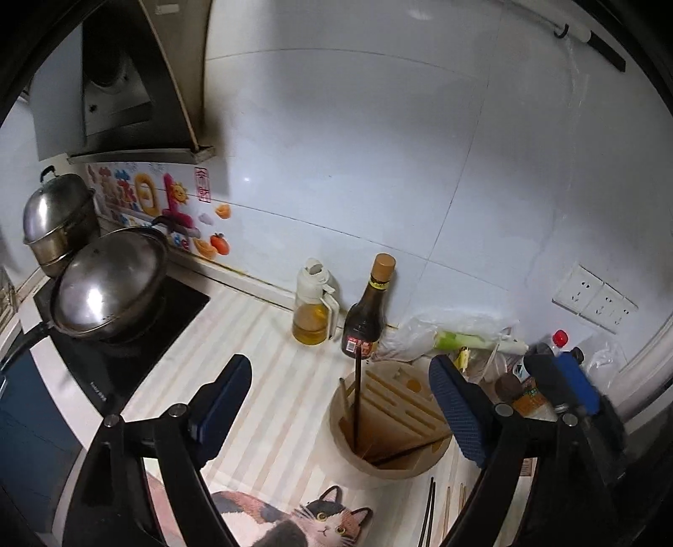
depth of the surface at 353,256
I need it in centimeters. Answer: The camera is 46.4 cm from the surface at 353,256.
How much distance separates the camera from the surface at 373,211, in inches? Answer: The depth is 15.5 in.
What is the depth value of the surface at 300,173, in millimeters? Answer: About 389 mm.
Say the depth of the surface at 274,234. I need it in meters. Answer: Depth: 0.493 m.
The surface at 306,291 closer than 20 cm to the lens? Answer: no
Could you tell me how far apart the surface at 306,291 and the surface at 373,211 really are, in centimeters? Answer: Roughly 17.6 cm in a straight line.
